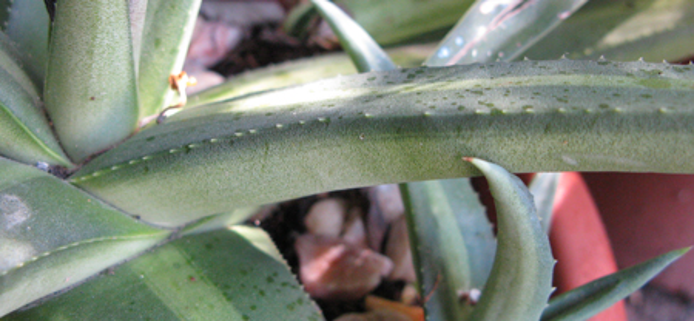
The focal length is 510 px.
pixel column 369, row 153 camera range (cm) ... 11.0
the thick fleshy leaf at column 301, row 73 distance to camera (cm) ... 19.2
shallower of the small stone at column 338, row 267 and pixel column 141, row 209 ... pixel column 141, row 209
